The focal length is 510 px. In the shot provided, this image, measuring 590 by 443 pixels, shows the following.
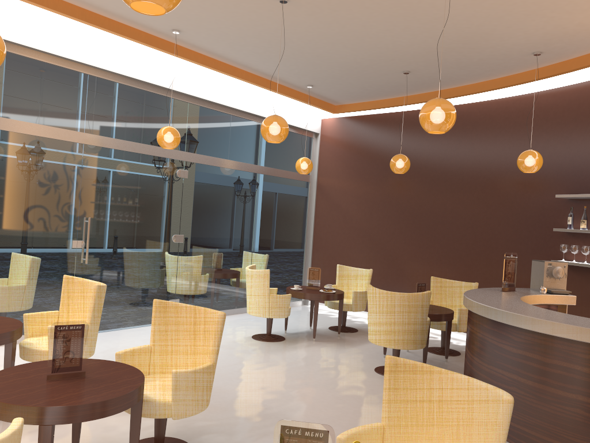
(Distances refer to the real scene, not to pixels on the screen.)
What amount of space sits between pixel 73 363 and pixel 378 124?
761 cm

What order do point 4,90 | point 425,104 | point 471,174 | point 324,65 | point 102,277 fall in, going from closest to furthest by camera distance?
point 425,104 < point 4,90 < point 102,277 < point 324,65 < point 471,174

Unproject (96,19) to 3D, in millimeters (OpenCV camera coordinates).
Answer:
(-2370, -2405, 6101)

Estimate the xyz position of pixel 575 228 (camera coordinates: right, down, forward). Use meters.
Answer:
(3.71, 0.09, 6.77)

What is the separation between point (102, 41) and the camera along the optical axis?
6.65 metres

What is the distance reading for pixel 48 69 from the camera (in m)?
6.22

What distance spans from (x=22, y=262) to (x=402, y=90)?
623 centimetres

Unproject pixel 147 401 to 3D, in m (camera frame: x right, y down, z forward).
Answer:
(-0.96, 1.17, 3.32)

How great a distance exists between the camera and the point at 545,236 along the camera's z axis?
23.5ft

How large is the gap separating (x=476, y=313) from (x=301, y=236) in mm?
6019

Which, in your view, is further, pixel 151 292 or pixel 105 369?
pixel 151 292

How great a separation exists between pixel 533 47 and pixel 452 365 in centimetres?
406

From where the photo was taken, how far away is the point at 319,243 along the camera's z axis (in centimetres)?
1029

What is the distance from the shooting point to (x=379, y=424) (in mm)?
2634

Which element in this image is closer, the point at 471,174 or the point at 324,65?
the point at 324,65

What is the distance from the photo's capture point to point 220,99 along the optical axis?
8.27 m

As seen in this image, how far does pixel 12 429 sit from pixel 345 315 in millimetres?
6312

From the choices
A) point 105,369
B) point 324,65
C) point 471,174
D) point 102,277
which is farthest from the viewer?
point 471,174

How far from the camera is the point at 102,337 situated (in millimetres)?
6708

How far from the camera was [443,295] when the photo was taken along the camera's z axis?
24.7ft

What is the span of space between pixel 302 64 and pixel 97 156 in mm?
3188

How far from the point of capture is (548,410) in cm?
370

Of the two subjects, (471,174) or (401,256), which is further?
(401,256)
